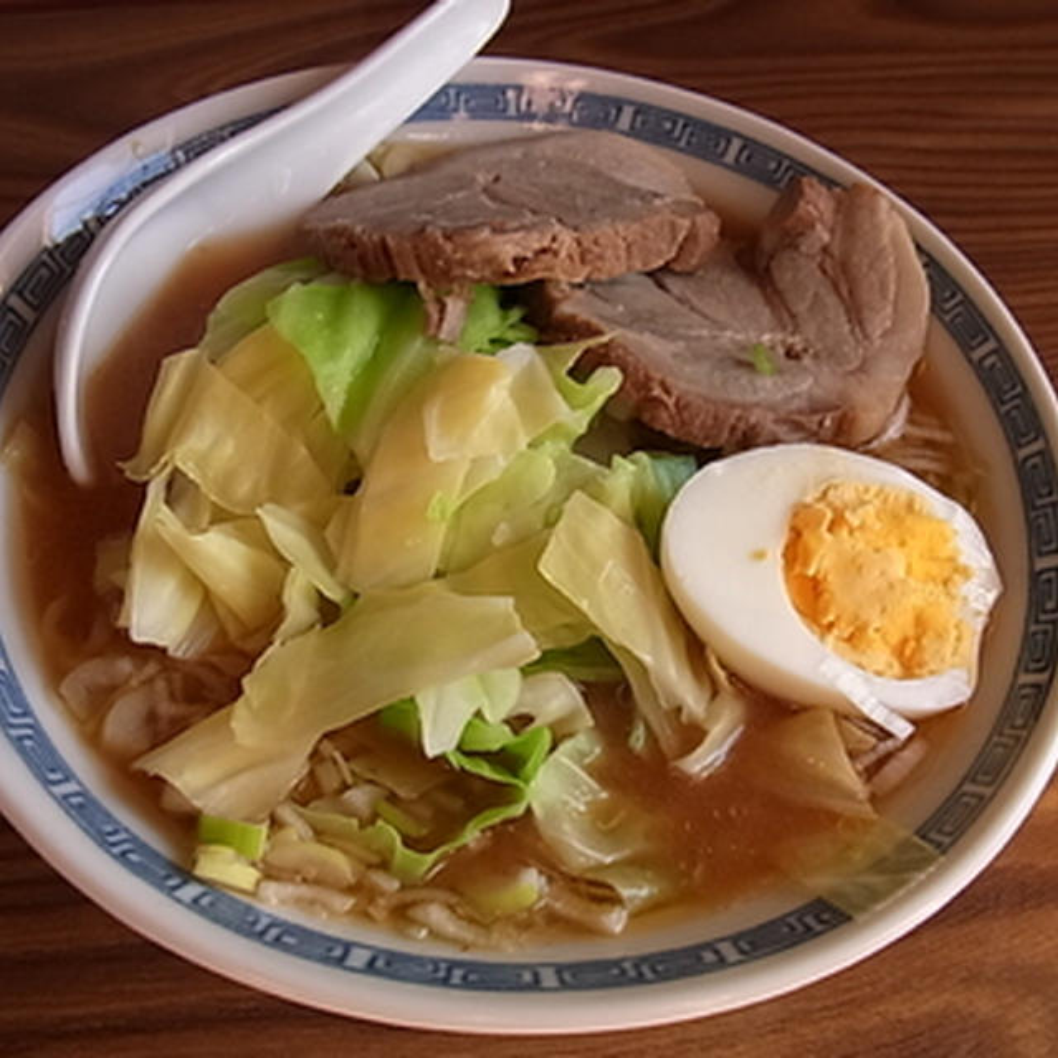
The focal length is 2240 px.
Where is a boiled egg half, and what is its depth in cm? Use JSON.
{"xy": [834, 581], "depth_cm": 37.6}
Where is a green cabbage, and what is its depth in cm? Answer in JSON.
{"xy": [333, 691], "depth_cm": 35.9}
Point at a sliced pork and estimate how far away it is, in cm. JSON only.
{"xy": [521, 215], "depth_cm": 39.7}
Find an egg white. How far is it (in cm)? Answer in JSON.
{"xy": [754, 582], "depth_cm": 37.7}
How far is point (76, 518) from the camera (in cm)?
39.0
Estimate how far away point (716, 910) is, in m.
0.36
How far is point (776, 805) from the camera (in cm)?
37.2
